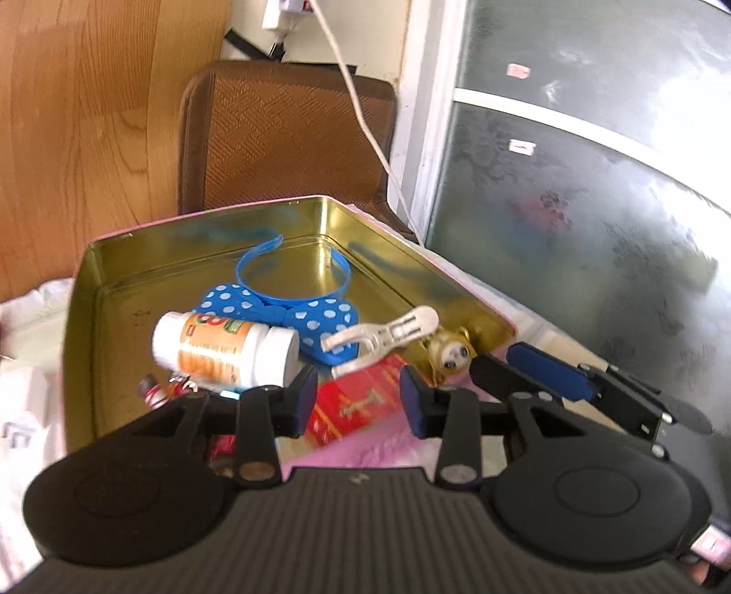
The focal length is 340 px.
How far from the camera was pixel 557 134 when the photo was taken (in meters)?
0.370

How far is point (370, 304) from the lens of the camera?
0.354 meters

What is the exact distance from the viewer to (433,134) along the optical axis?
51.5 centimetres

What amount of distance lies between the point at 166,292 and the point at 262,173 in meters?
0.211

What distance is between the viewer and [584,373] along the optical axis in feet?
0.521

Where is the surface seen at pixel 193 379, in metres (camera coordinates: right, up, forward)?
(-0.115, -0.058, 0.216)

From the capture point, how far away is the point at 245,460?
0.064 m

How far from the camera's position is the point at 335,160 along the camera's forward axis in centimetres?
50.3

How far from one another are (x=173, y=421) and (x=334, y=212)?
1.195ft

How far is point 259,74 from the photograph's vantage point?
0.353 metres

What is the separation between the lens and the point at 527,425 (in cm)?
7.5

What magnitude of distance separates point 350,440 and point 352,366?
0.336ft

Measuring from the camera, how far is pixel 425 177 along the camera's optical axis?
0.557m

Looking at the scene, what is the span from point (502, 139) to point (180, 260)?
470 mm

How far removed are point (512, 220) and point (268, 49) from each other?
16.91 inches

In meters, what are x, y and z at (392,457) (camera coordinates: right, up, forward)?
(0.021, -0.098, 0.193)

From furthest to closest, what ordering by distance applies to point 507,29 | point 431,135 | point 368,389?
point 431,135 → point 507,29 → point 368,389

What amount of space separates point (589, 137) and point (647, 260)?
177 mm

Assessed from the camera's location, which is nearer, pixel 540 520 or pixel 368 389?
pixel 540 520

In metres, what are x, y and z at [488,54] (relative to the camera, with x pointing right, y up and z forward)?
(0.199, 0.371, 0.398)

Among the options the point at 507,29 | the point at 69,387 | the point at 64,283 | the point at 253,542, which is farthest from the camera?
the point at 507,29

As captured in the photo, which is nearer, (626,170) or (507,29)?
(626,170)

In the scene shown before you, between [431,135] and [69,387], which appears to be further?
[431,135]
